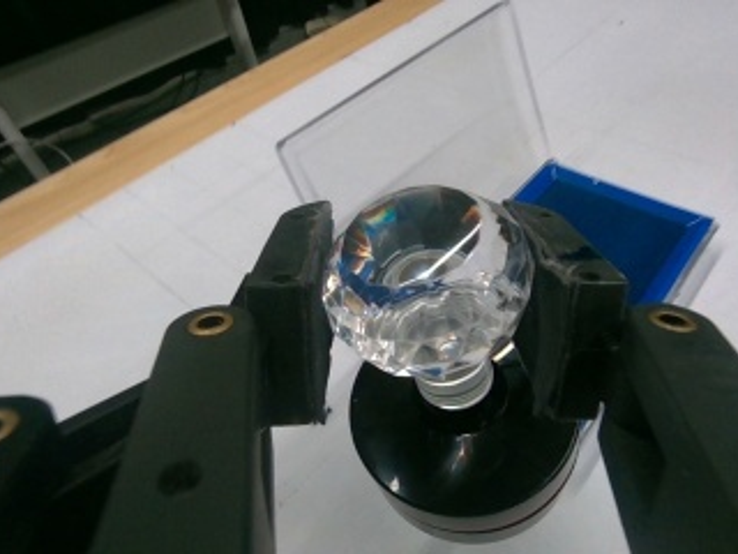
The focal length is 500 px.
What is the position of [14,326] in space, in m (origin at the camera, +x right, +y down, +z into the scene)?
(-0.177, 0.025, 0.257)

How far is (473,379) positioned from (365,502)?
94 mm

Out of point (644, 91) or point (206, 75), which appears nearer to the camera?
point (644, 91)

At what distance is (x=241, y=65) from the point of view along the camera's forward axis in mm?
1734

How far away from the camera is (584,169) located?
0.918 feet

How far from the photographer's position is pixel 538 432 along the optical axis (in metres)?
0.11

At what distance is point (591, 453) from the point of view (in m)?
0.17

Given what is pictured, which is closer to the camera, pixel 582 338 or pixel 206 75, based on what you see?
pixel 582 338

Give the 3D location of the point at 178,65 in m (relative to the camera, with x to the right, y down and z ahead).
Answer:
(-0.638, -0.711, 1.708)

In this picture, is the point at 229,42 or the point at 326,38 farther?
the point at 229,42

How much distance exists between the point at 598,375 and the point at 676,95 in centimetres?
31.7

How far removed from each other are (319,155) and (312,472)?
4.55 inches

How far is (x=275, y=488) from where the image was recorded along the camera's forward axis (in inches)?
7.17

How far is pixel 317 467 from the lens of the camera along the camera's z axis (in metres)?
0.18

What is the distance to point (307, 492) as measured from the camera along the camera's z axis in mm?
180

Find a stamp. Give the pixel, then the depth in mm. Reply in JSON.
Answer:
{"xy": [430, 282], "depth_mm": 86}

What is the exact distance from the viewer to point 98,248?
0.29 metres

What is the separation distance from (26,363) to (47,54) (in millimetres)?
1487
